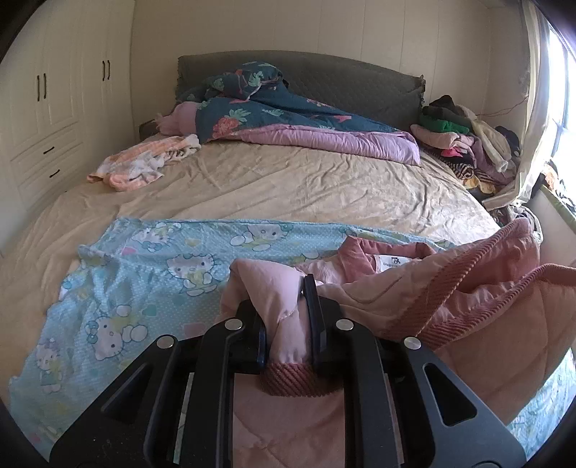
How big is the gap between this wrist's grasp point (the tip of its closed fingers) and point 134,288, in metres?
0.335

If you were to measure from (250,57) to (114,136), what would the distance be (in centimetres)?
159.2

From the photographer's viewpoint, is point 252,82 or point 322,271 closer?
point 322,271

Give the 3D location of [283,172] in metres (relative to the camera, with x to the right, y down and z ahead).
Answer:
(-0.015, -0.198, 0.761)

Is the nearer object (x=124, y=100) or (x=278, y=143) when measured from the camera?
(x=278, y=143)

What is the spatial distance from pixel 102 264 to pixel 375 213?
0.690 metres

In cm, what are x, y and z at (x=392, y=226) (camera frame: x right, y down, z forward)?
(27.9, -0.7, 54.3)

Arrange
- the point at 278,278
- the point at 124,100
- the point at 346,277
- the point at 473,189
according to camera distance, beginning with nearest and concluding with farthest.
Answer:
the point at 278,278 → the point at 346,277 → the point at 473,189 → the point at 124,100

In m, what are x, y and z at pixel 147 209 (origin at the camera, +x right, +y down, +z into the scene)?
(-0.389, -0.055, 0.526)

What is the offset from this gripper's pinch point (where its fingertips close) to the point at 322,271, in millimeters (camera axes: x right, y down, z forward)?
(58, 34, 227)

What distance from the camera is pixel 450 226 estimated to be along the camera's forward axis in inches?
22.84

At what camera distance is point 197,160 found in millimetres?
841

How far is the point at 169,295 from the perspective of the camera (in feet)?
1.053

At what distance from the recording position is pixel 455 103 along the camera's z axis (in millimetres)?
1359

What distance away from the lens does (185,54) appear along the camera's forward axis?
1452 millimetres

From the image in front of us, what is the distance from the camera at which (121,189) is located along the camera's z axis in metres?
0.599

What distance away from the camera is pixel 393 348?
6.5 cm

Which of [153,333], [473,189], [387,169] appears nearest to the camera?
[153,333]

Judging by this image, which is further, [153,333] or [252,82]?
[252,82]

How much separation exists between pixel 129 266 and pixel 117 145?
2.281m

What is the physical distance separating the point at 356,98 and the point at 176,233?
5.500ft

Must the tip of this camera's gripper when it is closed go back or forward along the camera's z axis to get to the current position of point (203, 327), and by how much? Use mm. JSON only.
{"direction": "forward", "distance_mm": 153}

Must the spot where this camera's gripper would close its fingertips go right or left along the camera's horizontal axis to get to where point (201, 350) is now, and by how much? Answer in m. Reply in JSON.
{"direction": "left", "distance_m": 0.028}

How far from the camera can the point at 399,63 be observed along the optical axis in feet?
4.667

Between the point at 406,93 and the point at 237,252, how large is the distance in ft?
6.307

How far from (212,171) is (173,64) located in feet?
5.926

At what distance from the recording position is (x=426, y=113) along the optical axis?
1.416m
